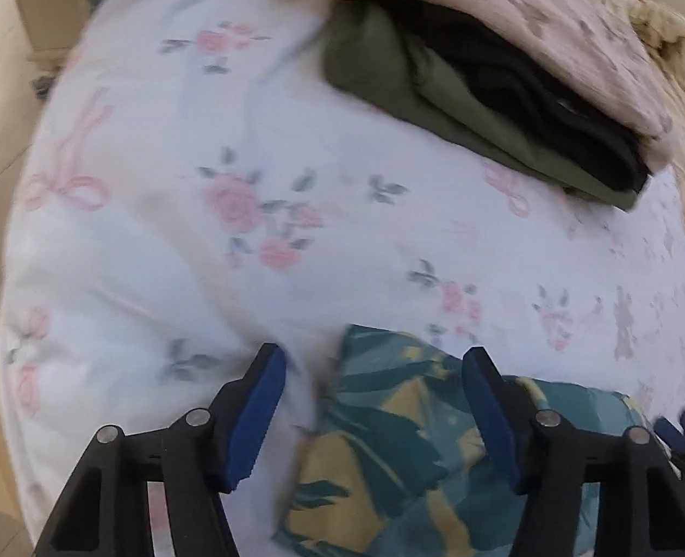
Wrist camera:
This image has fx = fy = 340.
Please identify which of the point at (103, 254) and the point at (333, 43) is nearest the camera.
A. the point at (103, 254)
B. the point at (333, 43)

A.

Calculate the distance from the point at (333, 43) to the point at (176, 31).
A. 0.08 m
B. 0.25 m
C. 0.17 m
D. 0.12 m

A.

Find out if the point at (321, 36) is farther than 0.25 m from the camera
A. No
B. Yes

A.

Find the distance between the point at (441, 139) and the point at (377, 489).
A. 0.66 m
B. 0.28 m
C. 0.43 m
D. 0.18 m

D.

The point at (586, 335) or the point at (176, 31): which one is nearer the camera?
A. the point at (586, 335)
B. the point at (176, 31)

B.

Checking: how far is the point at (441, 139) from my camera right now?
A. 0.09 m
B. 0.18 m

B.

Please compute the straight-line distance between the point at (103, 254) and the point at (321, 36).
A. 0.03 m
B. 0.16 m
C. 0.01 m
D. 0.07 m

B.

the point at (377, 489) further than 0.06 m from cam
A. Yes
B. No

A.

